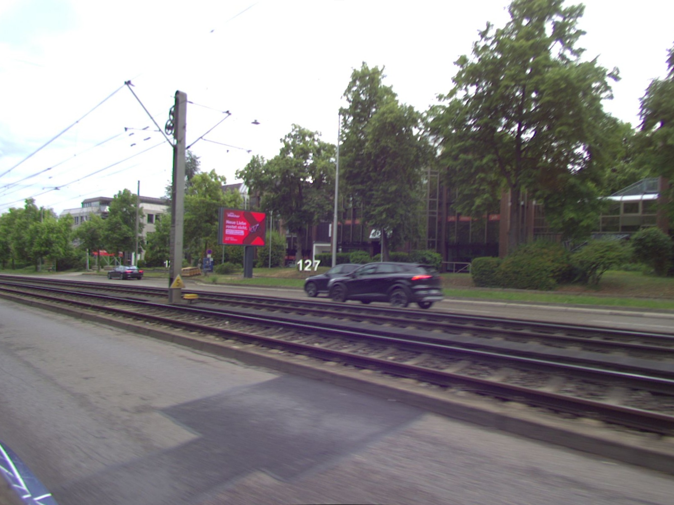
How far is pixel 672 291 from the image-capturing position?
1797 cm

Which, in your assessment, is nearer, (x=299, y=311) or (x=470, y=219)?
(x=299, y=311)

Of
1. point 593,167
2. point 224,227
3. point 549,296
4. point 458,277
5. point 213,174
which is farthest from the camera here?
point 213,174

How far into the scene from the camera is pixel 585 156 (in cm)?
2097

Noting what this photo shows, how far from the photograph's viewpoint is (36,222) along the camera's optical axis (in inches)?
2721

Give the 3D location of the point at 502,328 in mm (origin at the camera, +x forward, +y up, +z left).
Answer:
(9352, -1658, -3707)

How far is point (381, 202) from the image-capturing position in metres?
26.6

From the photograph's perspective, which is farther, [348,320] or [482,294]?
[482,294]

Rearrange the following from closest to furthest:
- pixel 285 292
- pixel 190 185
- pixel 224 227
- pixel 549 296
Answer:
1. pixel 549 296
2. pixel 285 292
3. pixel 224 227
4. pixel 190 185

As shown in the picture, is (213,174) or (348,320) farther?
(213,174)

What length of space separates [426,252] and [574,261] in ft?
39.3

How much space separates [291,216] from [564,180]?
2130 centimetres

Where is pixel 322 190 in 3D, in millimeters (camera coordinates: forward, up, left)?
(33228, 4807, 1139)

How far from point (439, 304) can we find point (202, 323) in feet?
22.2

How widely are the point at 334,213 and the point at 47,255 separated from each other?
2181 inches

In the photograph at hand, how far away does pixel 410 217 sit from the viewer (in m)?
27.7

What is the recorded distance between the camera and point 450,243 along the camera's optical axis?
34443mm

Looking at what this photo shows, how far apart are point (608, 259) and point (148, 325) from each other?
1875 centimetres

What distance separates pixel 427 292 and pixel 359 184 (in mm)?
16042

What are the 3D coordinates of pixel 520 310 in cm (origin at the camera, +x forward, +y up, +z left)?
(1581, -214, -693)

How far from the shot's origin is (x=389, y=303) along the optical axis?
13.8 metres

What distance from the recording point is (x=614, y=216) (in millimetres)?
31741

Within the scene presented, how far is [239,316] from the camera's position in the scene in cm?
1154
